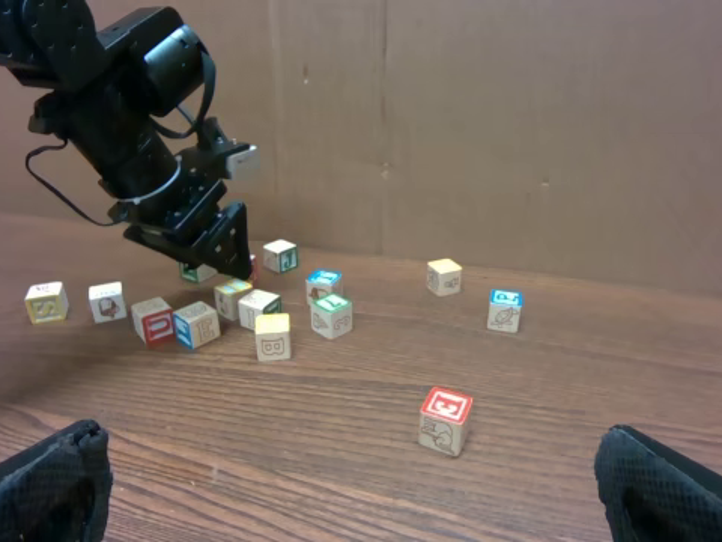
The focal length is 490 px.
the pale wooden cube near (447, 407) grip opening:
3.1 centimeters
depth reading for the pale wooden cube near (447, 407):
33.5 centimeters
